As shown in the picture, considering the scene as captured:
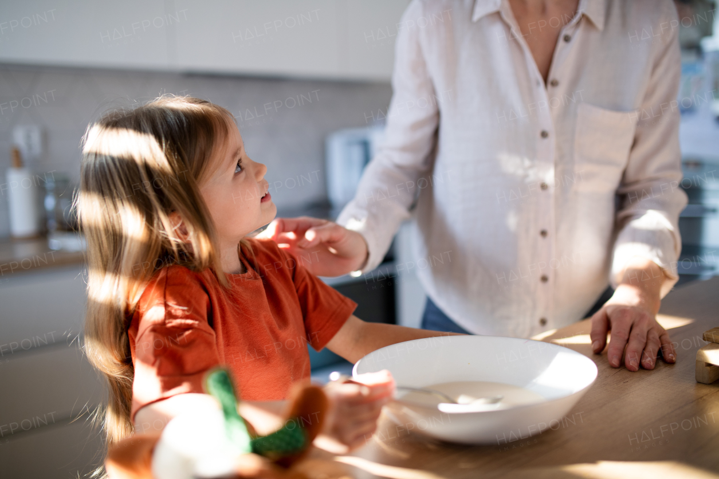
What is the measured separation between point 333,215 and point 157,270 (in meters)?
2.03

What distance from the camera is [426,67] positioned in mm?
1357

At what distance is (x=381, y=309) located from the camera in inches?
105

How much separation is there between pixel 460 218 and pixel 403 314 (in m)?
1.42

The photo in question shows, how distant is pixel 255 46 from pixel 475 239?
1485 mm

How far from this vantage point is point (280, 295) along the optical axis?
0.91m

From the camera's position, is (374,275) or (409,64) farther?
(374,275)

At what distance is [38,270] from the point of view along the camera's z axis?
170cm

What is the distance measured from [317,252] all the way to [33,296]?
1.07 m

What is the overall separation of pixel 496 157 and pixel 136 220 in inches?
33.7

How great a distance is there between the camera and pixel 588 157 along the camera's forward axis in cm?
126

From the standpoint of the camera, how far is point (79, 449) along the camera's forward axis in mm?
1779

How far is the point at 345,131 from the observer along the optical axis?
304 centimetres

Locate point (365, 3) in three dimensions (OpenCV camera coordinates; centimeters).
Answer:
(3, -116, 269)

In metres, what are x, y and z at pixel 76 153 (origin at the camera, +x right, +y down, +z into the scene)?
(-1.16, -0.35, 2.24)

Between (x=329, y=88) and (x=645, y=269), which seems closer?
(x=645, y=269)

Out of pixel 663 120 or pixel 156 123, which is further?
pixel 663 120

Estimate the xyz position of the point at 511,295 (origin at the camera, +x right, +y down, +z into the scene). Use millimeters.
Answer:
(368, 135, 1326)

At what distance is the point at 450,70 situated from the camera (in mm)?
1322

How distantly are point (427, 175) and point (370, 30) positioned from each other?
1.52 metres

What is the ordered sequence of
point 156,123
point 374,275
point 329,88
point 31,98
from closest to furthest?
1. point 156,123
2. point 31,98
3. point 374,275
4. point 329,88

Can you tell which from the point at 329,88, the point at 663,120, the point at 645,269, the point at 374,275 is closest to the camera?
the point at 645,269

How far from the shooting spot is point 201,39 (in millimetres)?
2182
